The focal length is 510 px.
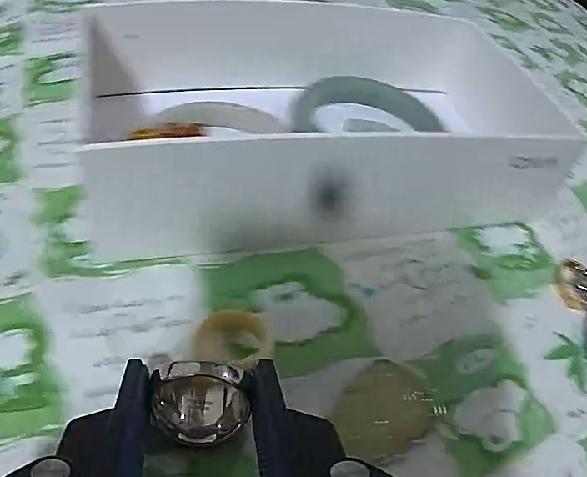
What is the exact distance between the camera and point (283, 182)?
5.72 inches

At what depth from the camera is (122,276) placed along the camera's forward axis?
14.6cm

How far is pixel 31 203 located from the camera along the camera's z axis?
0.509 ft

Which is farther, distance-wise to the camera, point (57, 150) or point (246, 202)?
point (57, 150)

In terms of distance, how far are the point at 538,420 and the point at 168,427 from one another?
4.43 inches

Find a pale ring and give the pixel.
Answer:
(231, 335)

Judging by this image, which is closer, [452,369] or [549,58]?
[452,369]

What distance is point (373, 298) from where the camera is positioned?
6.31 inches

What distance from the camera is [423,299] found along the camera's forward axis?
16.4 centimetres

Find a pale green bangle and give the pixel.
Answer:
(354,93)

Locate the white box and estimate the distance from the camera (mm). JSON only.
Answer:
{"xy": [325, 181], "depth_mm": 150}

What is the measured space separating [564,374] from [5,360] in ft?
0.58

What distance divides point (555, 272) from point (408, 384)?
0.09 metres

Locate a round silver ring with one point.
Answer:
[200,404]

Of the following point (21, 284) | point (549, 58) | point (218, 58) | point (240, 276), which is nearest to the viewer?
point (21, 284)

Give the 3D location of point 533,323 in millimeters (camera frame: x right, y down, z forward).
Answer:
(87, 29, 168)

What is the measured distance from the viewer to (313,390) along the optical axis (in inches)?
5.34

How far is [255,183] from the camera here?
0.14m

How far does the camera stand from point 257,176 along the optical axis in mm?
140

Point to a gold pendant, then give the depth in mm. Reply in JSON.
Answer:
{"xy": [383, 412], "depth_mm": 135}

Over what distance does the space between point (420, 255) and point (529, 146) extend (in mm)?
56

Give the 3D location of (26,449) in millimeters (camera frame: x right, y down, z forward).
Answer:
(-63, 52, 105)
